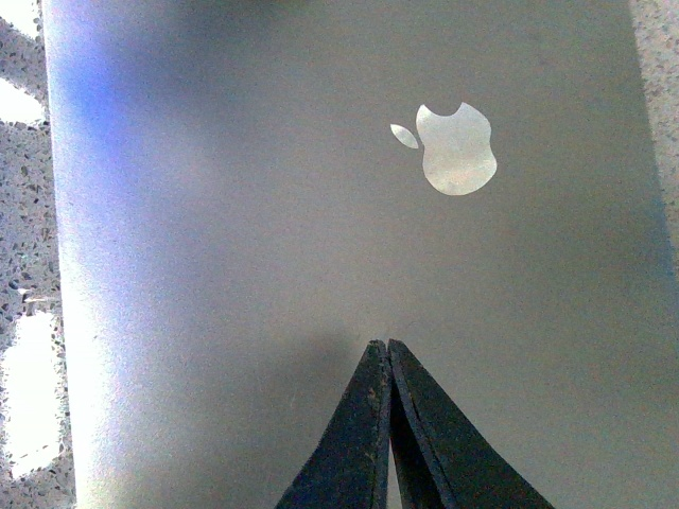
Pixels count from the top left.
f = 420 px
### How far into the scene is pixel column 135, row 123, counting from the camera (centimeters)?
11.9 cm

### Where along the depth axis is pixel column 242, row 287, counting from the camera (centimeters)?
11.3 cm

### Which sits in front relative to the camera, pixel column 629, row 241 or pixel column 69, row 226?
Pixel column 69, row 226

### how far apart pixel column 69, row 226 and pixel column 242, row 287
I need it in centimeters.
5.3 cm

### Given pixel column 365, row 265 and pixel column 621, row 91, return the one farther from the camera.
Pixel column 621, row 91

